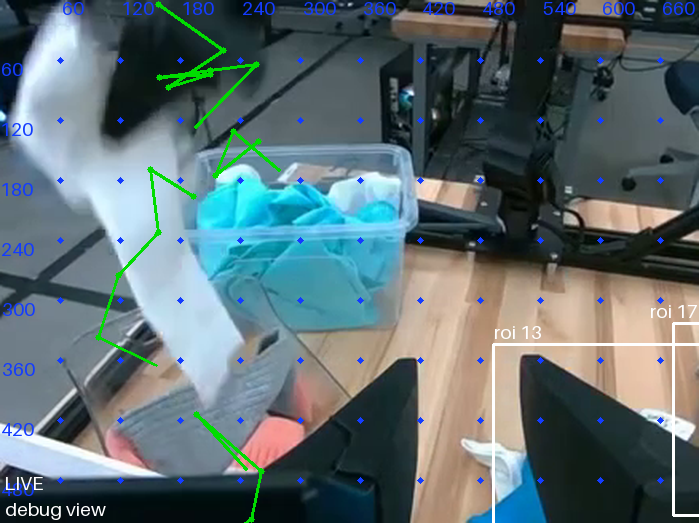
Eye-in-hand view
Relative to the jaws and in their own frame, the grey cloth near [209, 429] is 18 centimetres left, 18 centimetres down and 24 centimetres forward.
